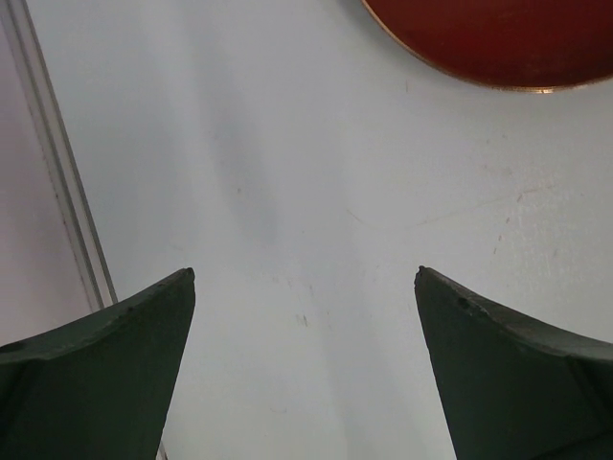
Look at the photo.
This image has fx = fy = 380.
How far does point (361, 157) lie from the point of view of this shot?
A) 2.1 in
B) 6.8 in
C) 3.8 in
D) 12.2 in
D
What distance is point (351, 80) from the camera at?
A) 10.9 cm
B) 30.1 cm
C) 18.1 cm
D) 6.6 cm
B
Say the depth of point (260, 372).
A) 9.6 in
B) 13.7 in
B
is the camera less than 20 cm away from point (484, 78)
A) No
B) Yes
A
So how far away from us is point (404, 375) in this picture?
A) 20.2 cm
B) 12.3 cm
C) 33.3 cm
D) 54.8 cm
C
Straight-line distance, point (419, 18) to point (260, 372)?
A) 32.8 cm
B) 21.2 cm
A
